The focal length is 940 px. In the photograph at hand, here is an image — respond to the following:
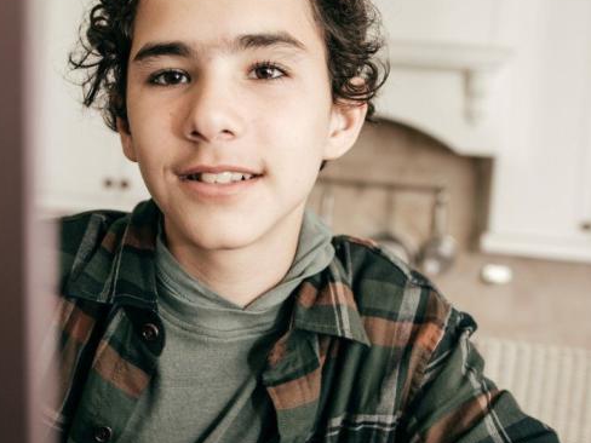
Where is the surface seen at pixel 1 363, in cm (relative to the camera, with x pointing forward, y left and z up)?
(21, 7, -3)

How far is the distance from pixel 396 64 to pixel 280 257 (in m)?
2.51

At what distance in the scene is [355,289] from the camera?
3.22ft

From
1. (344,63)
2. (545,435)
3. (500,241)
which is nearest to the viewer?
(545,435)

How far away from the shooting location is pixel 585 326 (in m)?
3.64

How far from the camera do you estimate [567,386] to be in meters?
1.13

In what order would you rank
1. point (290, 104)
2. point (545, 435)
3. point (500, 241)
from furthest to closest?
point (500, 241) → point (290, 104) → point (545, 435)

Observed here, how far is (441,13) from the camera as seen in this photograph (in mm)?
3321

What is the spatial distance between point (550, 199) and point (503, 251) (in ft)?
0.83

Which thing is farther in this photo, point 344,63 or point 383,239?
point 383,239

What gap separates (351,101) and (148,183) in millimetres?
338

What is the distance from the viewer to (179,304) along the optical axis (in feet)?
3.04

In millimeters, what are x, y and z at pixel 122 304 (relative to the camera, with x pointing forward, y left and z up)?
(925, 172, -82)

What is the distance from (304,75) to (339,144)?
166 mm

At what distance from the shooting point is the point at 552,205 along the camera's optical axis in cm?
346

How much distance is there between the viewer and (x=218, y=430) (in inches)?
35.0

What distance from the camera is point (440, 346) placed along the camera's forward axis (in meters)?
0.91

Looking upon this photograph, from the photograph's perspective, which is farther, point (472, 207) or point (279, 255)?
point (472, 207)

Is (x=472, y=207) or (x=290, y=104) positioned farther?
(x=472, y=207)

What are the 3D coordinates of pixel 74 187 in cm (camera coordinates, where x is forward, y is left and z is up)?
(340, 81, 13)

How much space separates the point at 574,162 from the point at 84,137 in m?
1.77

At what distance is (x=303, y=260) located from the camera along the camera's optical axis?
95 centimetres

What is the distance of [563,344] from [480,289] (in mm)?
367
